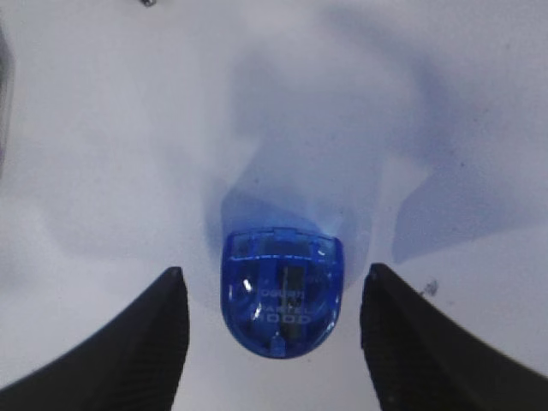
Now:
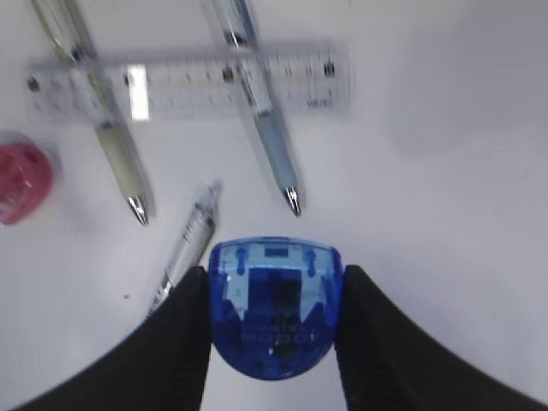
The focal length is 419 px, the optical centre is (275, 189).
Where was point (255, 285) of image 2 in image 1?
moved
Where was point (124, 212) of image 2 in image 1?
out of view
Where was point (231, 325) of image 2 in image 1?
moved
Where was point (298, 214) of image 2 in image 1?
[151, 3]
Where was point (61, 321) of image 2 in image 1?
out of view
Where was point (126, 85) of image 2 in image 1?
out of view
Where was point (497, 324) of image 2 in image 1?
out of view
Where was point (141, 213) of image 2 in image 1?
out of view
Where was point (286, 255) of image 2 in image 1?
moved
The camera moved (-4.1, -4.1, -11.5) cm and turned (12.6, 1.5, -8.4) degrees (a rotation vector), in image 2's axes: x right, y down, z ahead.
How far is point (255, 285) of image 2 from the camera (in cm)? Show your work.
Same point in image 1: it moved, so can't triangulate
Estimated depth ≈ 11.0 cm
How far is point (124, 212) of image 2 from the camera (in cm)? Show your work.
Same point in image 1: out of view, so can't triangulate
Estimated depth ≈ 24.1 cm
